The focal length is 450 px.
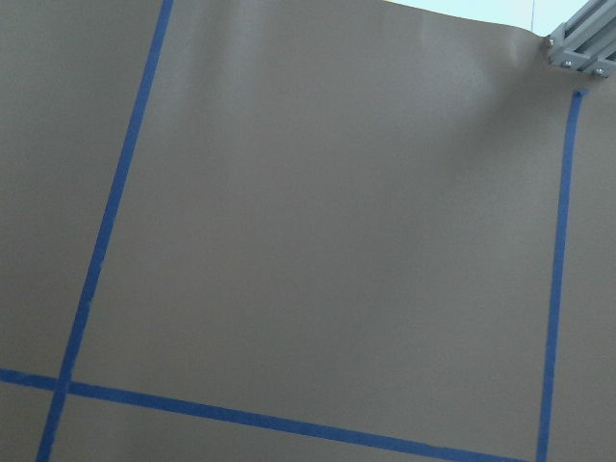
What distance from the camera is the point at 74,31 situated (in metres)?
0.40

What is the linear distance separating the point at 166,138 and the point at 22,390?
0.23 meters

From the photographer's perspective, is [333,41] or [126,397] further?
[333,41]

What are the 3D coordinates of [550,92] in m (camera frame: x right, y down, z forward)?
(0.235, -0.137, 0.434)

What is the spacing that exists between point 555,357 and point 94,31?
0.50m

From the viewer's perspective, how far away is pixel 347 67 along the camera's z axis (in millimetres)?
418

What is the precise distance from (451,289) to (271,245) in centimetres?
16.3

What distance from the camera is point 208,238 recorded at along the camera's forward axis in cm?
38.1

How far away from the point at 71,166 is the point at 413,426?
362mm

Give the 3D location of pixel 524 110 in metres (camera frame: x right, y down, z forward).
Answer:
(0.207, -0.118, 0.429)

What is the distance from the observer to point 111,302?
0.36 meters

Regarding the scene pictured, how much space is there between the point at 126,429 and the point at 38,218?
18.7 cm

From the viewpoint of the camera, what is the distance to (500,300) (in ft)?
1.31

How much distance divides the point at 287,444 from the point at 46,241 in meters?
0.26

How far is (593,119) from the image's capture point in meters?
0.43

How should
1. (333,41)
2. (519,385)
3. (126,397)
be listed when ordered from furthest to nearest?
(333,41) > (519,385) > (126,397)

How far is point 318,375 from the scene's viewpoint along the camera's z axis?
0.37 meters

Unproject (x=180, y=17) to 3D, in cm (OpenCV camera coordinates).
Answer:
(-11.7, -19.7, 40.9)

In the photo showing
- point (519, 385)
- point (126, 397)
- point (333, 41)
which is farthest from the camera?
point (333, 41)

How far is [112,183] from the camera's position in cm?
38.0

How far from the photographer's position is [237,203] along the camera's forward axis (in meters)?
0.39

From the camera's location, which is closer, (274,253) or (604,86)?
(274,253)

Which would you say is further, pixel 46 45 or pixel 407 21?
pixel 407 21
